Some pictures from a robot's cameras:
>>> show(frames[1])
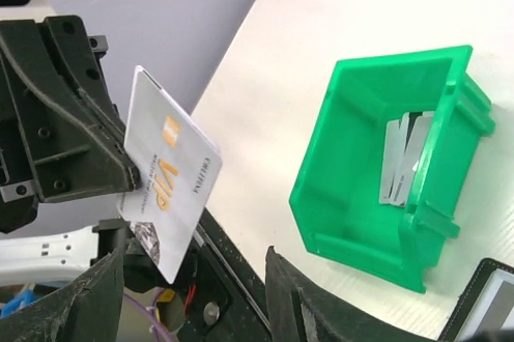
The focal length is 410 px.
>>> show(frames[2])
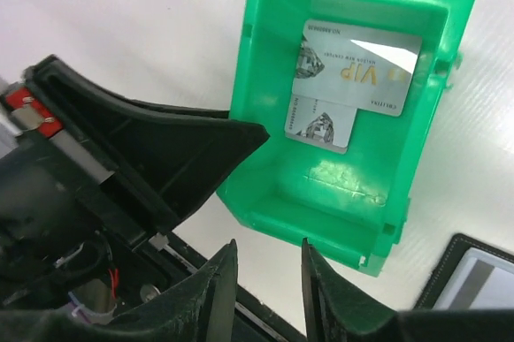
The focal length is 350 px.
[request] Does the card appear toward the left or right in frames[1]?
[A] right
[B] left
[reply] [B]
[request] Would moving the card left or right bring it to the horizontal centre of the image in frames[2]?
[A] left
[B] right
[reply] [A]
